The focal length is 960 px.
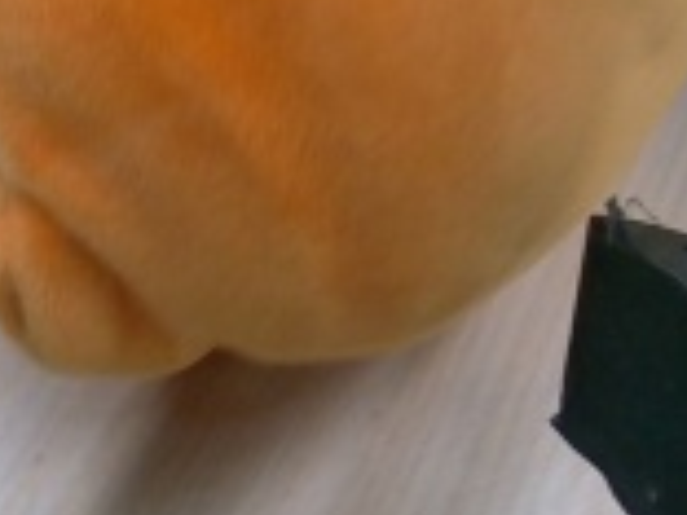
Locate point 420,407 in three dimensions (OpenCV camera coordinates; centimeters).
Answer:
(1.0, 2.2, 14.3)

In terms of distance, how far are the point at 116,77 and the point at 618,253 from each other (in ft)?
0.16

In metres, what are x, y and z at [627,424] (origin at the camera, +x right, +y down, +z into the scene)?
(0.026, 0.016, 0.096)

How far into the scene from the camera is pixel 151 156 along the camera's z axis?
8.3 centimetres

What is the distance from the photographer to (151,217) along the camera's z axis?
0.281 feet

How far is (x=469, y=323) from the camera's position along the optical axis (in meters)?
0.15

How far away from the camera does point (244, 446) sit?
0.444ft

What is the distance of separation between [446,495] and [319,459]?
0.70 inches

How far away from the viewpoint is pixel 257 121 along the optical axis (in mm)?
81

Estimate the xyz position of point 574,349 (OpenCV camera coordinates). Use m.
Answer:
(0.023, 0.009, 0.104)

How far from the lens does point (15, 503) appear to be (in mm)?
125

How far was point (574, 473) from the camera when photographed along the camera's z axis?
0.14m

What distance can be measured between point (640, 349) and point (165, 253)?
44 millimetres

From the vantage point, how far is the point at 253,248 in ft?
0.29

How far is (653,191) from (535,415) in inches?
1.97

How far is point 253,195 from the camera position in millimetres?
85

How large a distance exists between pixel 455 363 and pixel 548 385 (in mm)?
13

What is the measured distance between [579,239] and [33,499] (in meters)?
0.09
